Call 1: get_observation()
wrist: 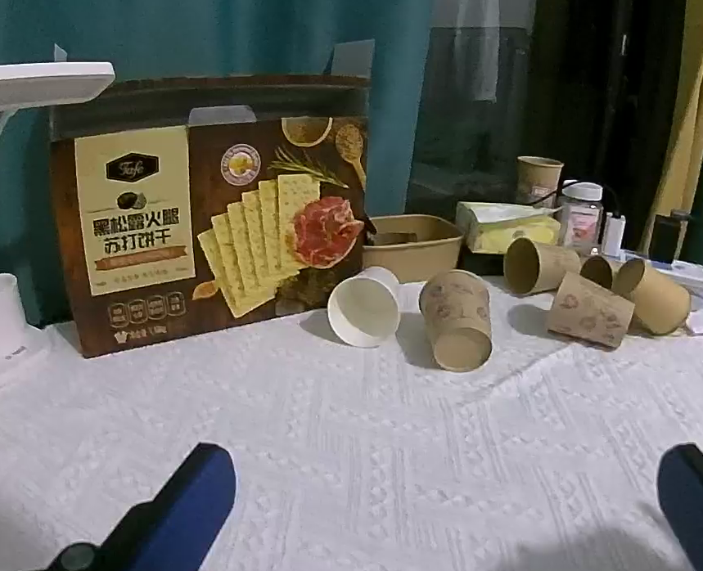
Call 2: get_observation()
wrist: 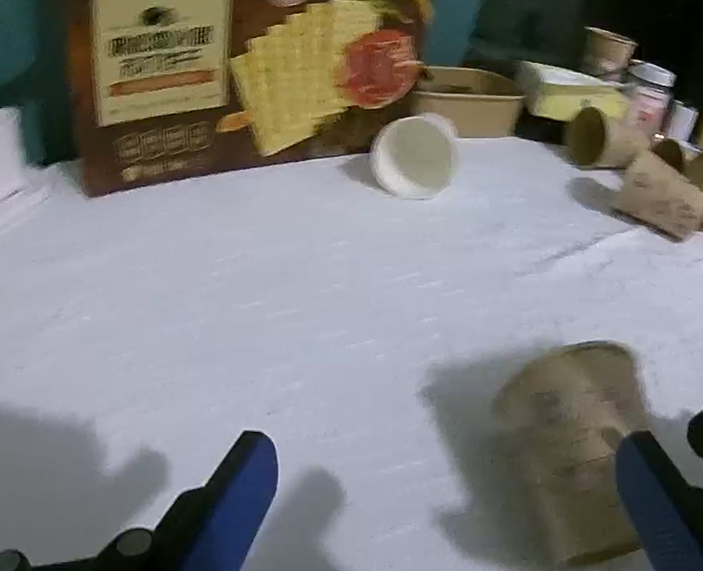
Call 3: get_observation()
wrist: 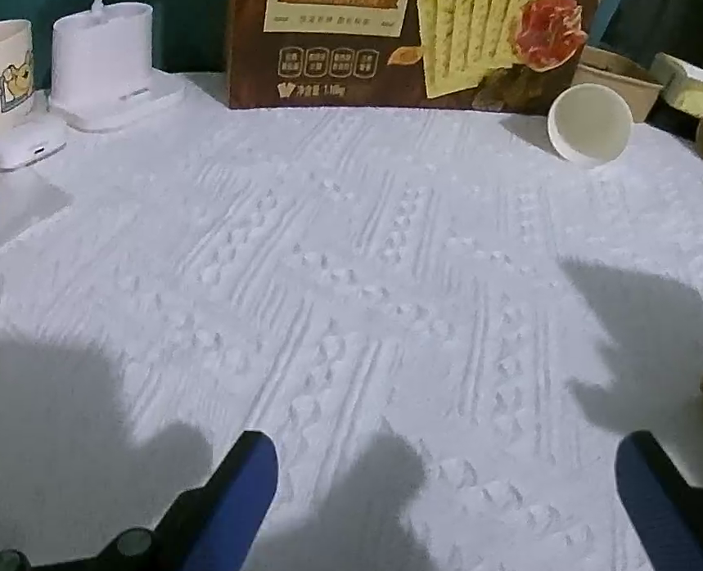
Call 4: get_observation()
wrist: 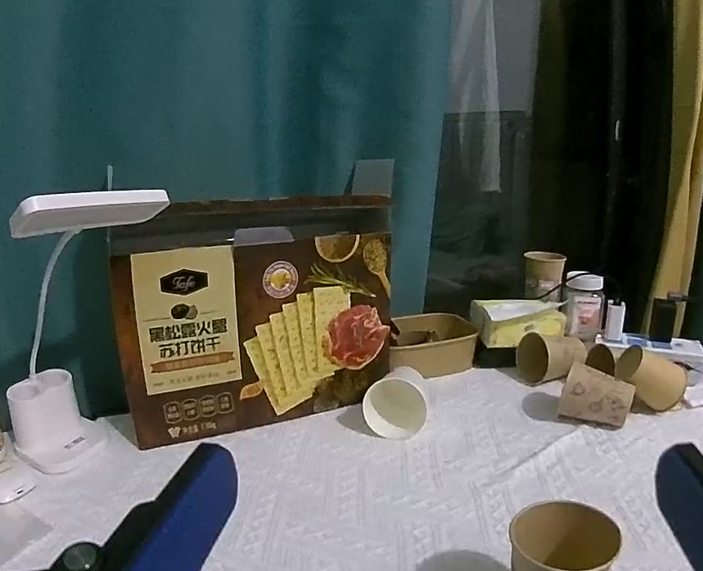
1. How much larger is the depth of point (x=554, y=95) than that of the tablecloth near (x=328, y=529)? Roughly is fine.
36 in
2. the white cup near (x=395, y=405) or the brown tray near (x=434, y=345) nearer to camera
the white cup
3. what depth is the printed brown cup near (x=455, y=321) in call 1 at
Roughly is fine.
17 in
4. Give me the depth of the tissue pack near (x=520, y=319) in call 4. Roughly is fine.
27 in
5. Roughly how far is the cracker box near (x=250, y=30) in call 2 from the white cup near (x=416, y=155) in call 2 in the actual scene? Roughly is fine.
7 in
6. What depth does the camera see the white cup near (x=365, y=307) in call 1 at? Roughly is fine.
20 in
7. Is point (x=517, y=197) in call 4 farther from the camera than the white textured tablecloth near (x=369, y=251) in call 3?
yes
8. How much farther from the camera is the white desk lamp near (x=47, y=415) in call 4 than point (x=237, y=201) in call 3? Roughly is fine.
7 in
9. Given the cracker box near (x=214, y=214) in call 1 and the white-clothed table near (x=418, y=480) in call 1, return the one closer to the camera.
the white-clothed table
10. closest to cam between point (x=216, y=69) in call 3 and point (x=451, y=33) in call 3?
point (x=451, y=33) in call 3
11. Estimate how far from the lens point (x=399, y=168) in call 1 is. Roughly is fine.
27 in
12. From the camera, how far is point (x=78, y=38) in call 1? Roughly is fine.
17 in
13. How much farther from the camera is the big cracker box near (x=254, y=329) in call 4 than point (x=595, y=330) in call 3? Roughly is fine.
12 in
